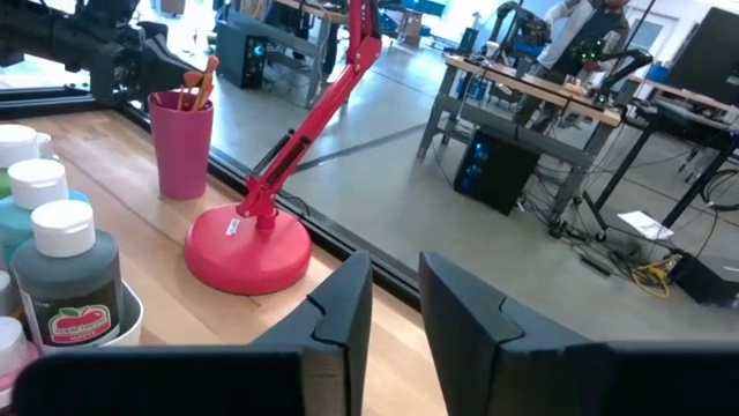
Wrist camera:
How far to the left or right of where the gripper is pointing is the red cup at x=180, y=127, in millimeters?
Left 240 mm
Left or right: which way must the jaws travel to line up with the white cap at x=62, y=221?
Left
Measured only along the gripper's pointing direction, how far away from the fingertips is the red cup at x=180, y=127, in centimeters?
36.5 cm
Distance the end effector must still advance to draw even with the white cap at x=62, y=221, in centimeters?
9.1 cm
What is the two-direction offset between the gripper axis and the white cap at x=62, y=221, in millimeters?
Left 177 mm, down 24 mm
